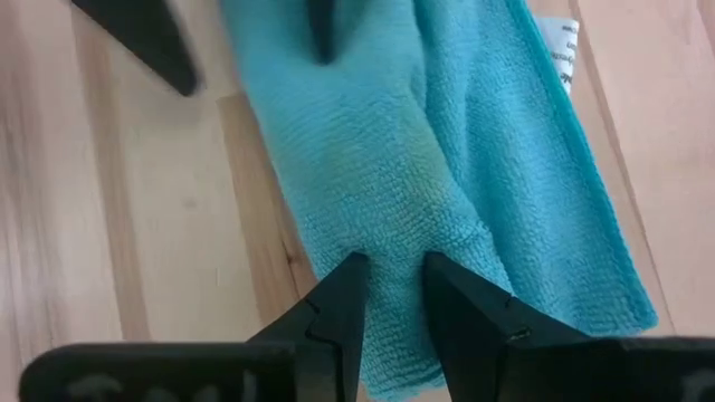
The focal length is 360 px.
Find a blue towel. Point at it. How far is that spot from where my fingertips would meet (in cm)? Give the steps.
Where the fingertips would meet: at (394, 264), depth ≈ 10.9 cm
Blue towel: at (448, 168), depth ≈ 10.4 cm
Ahead = object depth − fingertip depth = 10.4 − 10.9 = -0.5 cm
Right of the fingertips ≈ 1.5 cm
Down from the fingertips ≈ -2.9 cm
Total distance = √(ahead² + right² + down²) = √((-0.5)² + 1.5² + (-2.9)²) = 3.3 cm
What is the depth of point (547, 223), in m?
0.107
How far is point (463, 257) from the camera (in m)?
0.099
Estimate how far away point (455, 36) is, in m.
0.110
